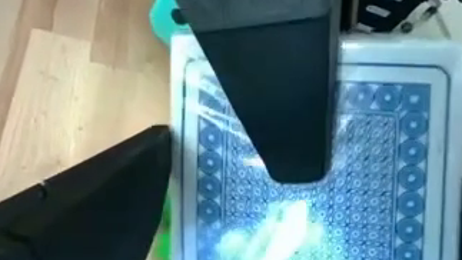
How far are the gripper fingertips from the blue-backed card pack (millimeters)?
Looks like 23mm.
